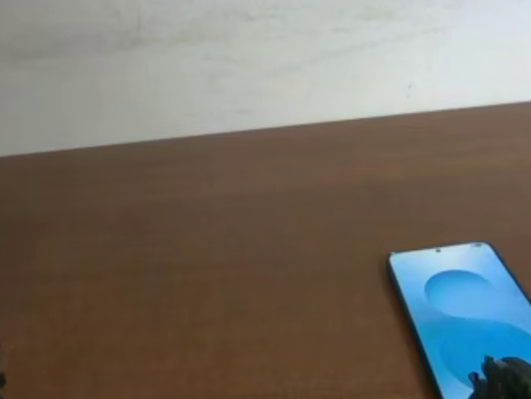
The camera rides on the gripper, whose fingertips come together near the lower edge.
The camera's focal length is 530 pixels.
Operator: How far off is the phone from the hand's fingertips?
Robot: 10.6 inches
